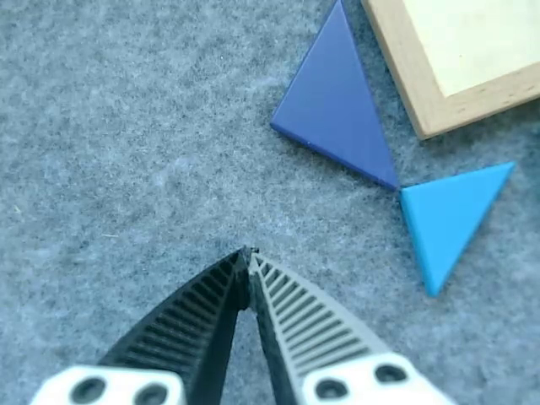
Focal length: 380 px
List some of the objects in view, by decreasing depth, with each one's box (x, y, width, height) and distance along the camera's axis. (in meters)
- dark blue triangle block: [271, 0, 127, 189], 0.122 m
- wooden tray: [362, 0, 178, 138], 0.121 m
- dark blue triangle block: [401, 163, 114, 133], 0.114 m

